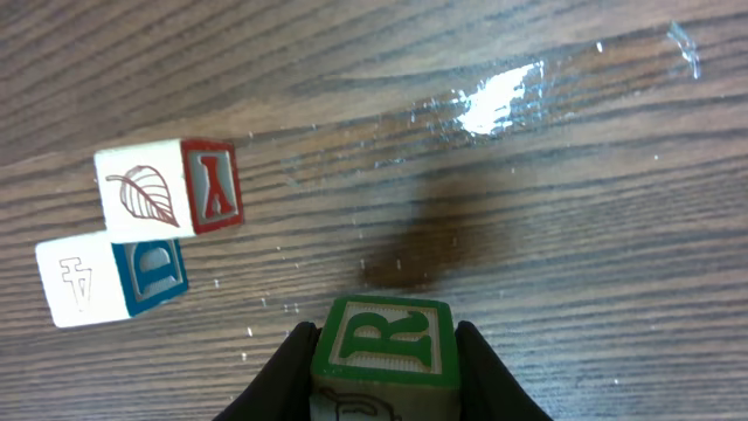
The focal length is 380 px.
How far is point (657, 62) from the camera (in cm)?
11.0
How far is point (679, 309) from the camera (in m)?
0.116
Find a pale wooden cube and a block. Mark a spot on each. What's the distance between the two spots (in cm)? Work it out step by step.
Pale wooden cube: pixel (170, 191), depth ≈ 11.1 cm
Block: pixel (386, 370), depth ≈ 7.6 cm
Difference in the image plane ≈ 7.3 cm
Depth difference = 11.1 − 7.6 = 3.5 cm
Straight-line distance = √(difference in the image plane² + depth difference²) = √(7.3² + 3.5²) = 8.1 cm
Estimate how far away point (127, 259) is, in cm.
12.3
